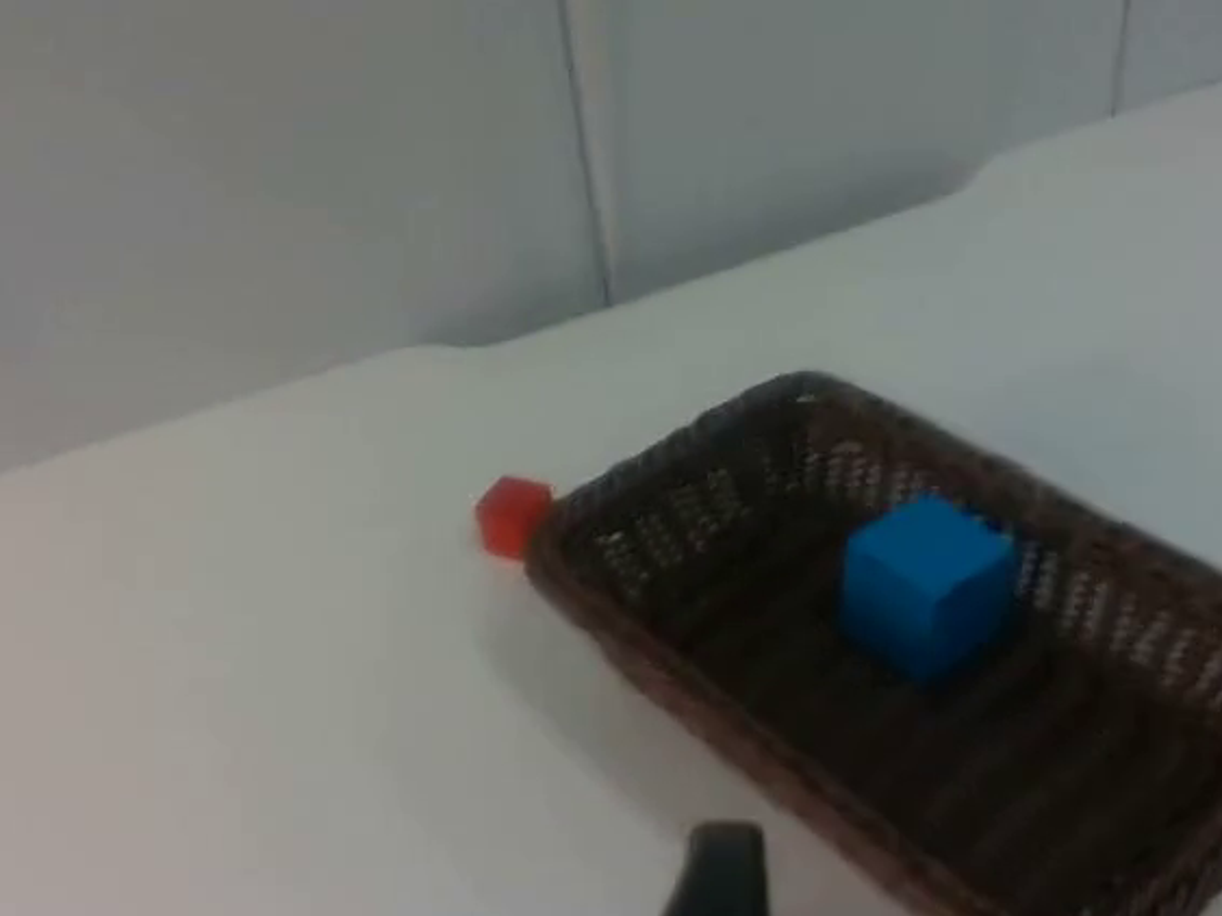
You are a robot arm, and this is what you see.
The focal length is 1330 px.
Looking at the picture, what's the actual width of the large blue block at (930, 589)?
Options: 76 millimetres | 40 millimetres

76 millimetres

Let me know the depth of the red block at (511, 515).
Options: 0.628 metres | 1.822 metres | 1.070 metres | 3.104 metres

0.628 metres

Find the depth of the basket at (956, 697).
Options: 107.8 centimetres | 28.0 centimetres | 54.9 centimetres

54.9 centimetres

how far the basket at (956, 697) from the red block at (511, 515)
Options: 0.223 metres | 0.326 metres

0.223 metres

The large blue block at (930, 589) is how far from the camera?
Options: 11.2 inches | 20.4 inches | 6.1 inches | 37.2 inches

20.4 inches

